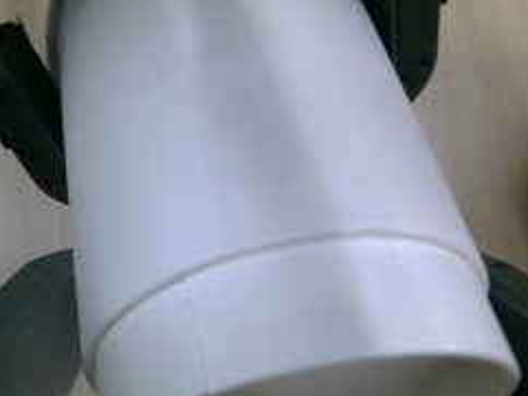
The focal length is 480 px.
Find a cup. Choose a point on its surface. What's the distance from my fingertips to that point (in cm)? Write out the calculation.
Where the fingertips would meet: pixel (254, 273), depth ~ 11.2 cm
Cup: pixel (258, 203), depth ~ 5.5 cm
Ahead = object depth - fingertip depth = 5.5 - 11.2 = -5.7 cm
Right of the fingertips ~ -0.4 cm
Down from the fingertips ~ -1.1 cm
Total distance = sqrt(ahead**2 + right**2 + down**2) = sqrt((-5.7)**2 + (-0.4)**2 + (-1.1)**2) = 5.8 cm
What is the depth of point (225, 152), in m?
0.058
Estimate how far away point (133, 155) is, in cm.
6.3
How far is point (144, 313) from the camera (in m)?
0.055
